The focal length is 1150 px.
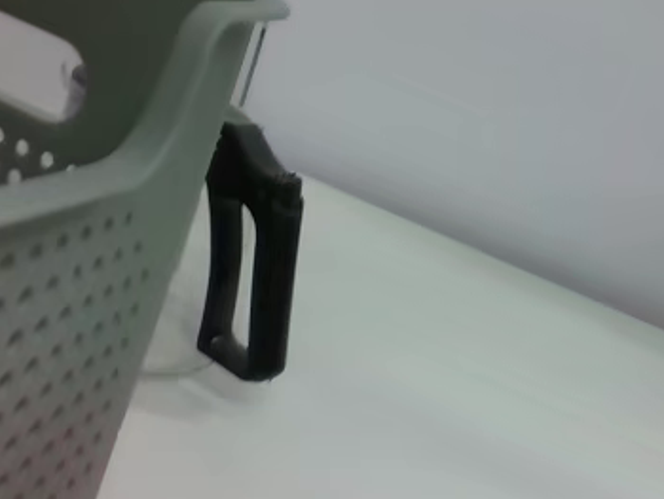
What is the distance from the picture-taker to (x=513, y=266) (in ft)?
2.868

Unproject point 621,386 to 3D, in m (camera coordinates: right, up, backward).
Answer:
(0.177, -0.084, -0.705)

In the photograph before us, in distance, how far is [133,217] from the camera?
0.281 meters

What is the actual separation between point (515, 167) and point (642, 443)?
1.002 feet

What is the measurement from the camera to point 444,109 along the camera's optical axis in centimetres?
89.4

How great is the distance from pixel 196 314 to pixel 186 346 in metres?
0.036

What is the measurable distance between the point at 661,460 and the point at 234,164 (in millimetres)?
298

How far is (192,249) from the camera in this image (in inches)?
26.57

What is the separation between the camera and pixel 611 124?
0.857 metres

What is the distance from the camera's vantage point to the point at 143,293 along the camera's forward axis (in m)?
0.311

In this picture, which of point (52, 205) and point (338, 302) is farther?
point (338, 302)

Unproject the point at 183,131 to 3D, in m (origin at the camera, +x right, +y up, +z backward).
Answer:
(-0.037, 0.029, -0.286)

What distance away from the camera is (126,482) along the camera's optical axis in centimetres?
43.7

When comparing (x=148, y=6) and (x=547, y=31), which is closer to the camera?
(x=148, y=6)

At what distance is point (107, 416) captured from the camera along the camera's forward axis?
1.052ft

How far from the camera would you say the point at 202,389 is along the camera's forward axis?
1.733 feet

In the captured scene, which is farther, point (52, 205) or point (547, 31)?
point (547, 31)

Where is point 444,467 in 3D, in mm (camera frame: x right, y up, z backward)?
(52, -101, -531)

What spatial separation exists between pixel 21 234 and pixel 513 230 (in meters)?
0.697

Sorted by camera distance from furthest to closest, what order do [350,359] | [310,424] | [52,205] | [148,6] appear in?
[350,359] > [310,424] > [148,6] > [52,205]

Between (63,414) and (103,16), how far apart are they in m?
0.128

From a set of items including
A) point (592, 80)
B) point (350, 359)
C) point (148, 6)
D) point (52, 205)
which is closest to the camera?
point (52, 205)

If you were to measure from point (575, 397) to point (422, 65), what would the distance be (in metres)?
0.330
